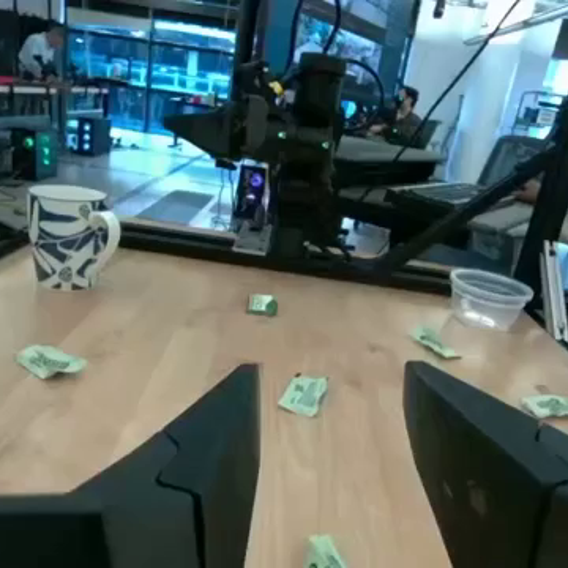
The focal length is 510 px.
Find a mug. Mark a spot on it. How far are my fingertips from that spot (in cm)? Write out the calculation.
Where the fingertips would meet: pixel (329, 379), depth ≈ 11.0 cm
Mug: pixel (73, 221), depth ≈ 55.0 cm
Ahead = object depth - fingertip depth = 55.0 - 11.0 = 44.0 cm
Right of the fingertips ≈ -23.5 cm
Down from the fingertips ≈ -9.2 cm
Total distance = √(ahead² + right² + down²) = √(44.0² + (-23.5)² + (-9.2)²) = 50.7 cm
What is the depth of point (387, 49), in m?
1.624
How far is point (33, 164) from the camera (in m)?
4.038
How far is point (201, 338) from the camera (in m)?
0.523
